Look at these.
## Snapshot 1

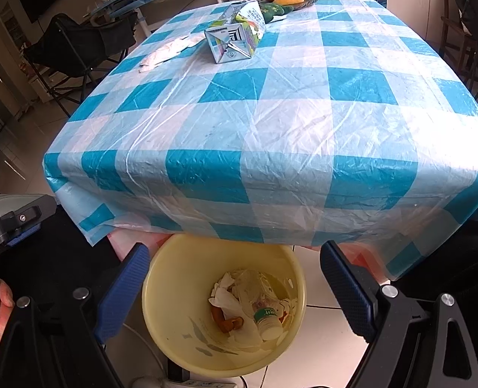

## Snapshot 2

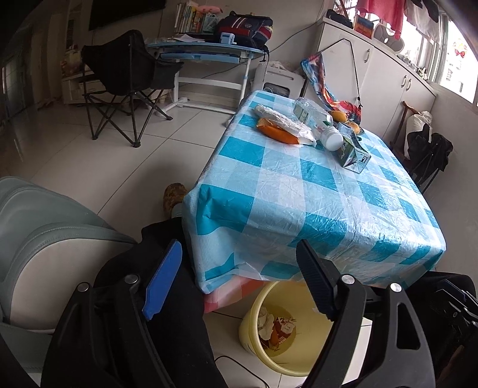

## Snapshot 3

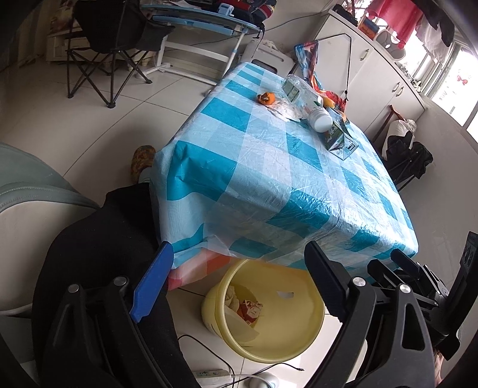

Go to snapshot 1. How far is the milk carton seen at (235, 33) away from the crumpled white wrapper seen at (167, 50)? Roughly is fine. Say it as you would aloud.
Thirteen centimetres.
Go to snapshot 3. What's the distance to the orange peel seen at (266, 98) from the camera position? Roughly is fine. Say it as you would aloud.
Twenty-six centimetres.
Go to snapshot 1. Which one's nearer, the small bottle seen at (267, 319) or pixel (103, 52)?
The small bottle seen at (267, 319).
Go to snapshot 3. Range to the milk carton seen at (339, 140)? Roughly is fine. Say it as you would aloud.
Twenty-five centimetres.
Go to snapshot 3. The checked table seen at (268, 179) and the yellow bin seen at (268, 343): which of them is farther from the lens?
The yellow bin.
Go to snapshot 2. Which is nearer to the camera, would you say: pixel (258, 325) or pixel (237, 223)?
Pixel (237, 223).
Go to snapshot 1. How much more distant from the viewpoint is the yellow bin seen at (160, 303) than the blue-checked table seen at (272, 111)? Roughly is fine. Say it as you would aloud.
Fourteen centimetres.
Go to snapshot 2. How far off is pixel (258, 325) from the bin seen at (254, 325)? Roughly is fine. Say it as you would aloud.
Nineteen centimetres.
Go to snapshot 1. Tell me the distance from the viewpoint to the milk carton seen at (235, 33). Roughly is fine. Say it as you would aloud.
Nineteen centimetres.
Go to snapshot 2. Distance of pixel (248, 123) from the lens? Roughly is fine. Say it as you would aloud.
Thirty-one centimetres.
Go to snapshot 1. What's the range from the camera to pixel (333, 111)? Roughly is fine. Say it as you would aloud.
Fourteen centimetres.
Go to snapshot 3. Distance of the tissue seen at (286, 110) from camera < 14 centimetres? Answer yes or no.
No.
